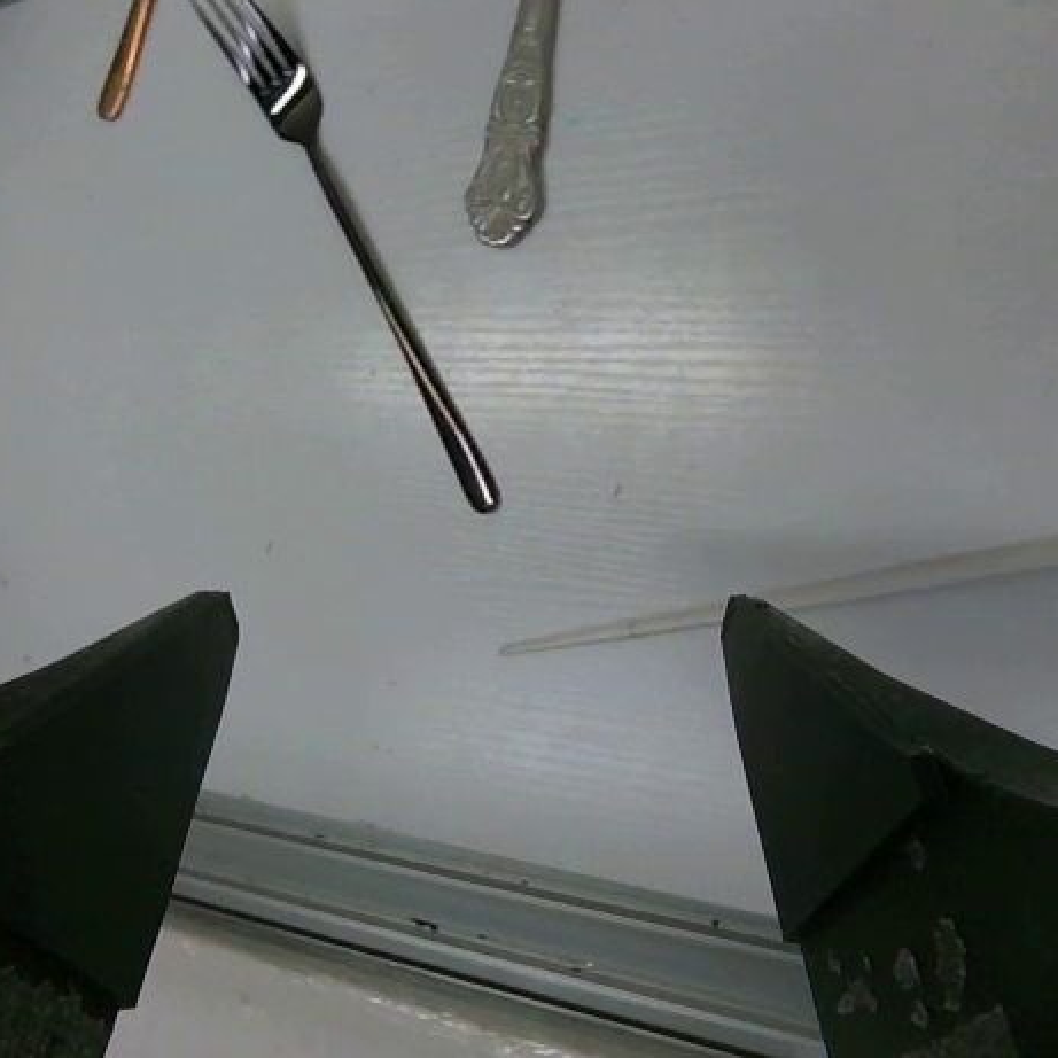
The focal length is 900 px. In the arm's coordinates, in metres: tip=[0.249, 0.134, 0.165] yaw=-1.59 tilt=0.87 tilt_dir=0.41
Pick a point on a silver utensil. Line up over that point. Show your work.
Silver utensil: pixel (288, 92)
Where the gripper would land: (705, 520)
Error right in the image ≈ -0.152 m
Error up in the image ≈ 0.148 m
Image right, in the arm's axes = (cos(yaw), sin(yaw)) = (cos(-1.59), sin(-1.59)) = (-0.019, -1.000)
Image up, in the arm's axes = (-sin(yaw), cos(yaw)) = (1.000, -0.019)
Move = error right * image right + error up * image up = -0.152 * (-0.019, -1.000) + 0.148 * (1.000, -0.019) = (0.151, 0.149) m
Target = tip + move = (0.249, 0.134) + (0.151, 0.149) = (0.400, 0.283) m
Length of the move = sqrt(0.151^2 + 0.149^2) = 0.212 m
Lined up to begin with (within 0.02 m)? 0.212 >= 0.02, so no
